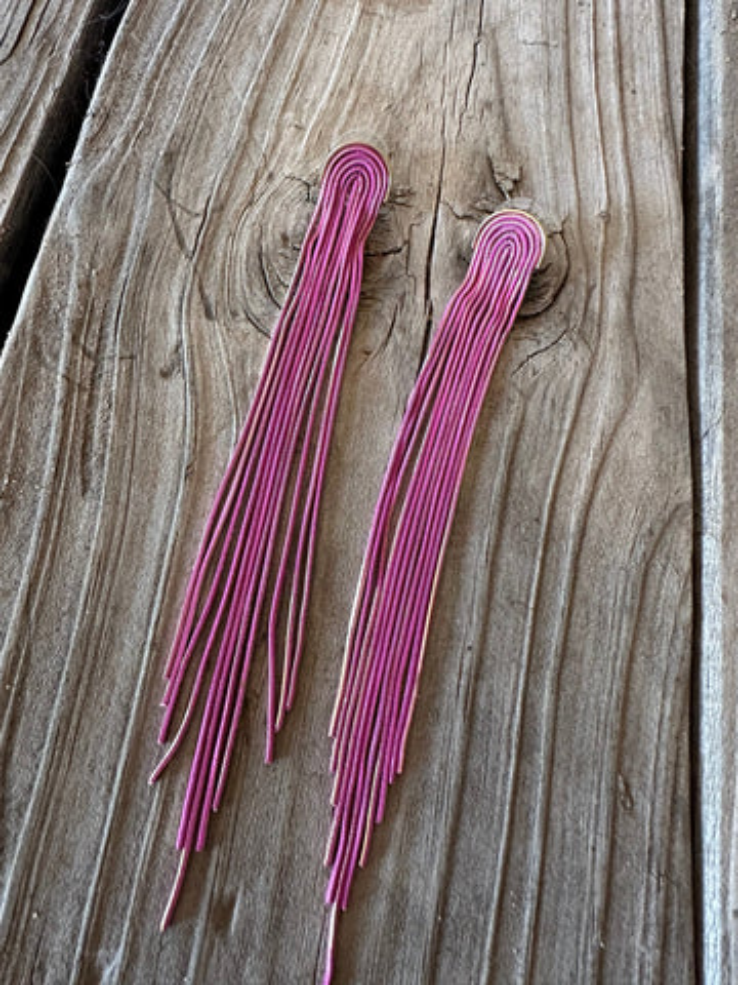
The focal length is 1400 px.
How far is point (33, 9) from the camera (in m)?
0.241
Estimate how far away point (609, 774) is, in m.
0.193
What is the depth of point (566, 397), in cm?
21.5
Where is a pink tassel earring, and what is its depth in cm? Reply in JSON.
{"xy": [269, 501], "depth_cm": 20.8}
